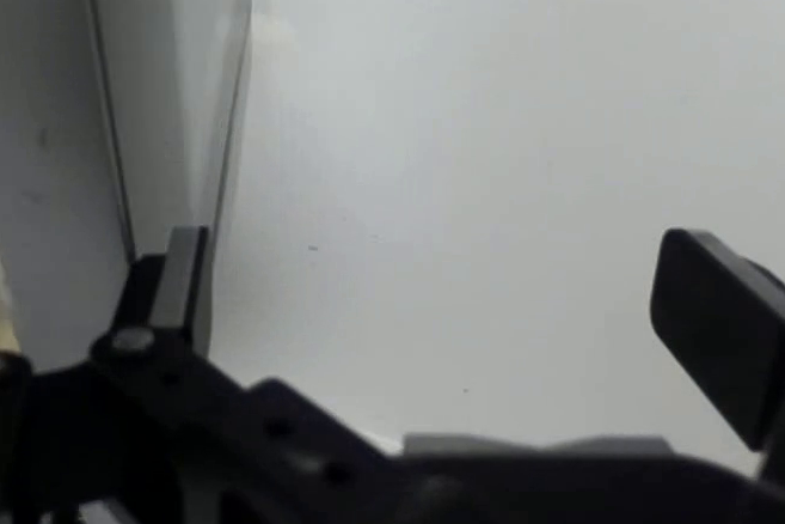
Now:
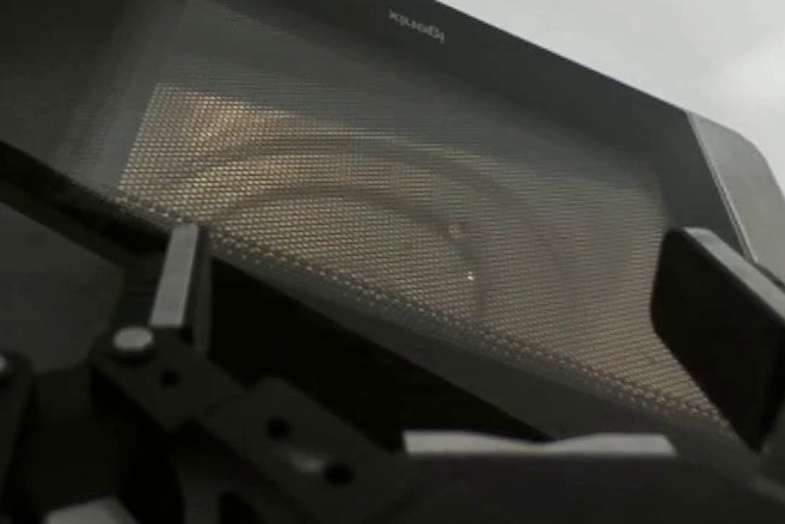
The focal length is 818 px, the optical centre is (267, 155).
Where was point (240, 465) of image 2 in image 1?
on the gripper
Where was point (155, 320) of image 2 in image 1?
on the gripper
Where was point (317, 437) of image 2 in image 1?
on the gripper
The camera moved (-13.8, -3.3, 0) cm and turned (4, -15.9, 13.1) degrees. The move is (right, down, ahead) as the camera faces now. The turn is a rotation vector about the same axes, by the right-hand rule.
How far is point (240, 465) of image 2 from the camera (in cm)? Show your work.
Same point in image 1: it moves with the camera, so can't triangulate
Depth ≈ 8.7 cm
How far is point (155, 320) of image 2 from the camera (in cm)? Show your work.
Same point in image 1: it moves with the camera, so can't triangulate
Depth ≈ 12.1 cm
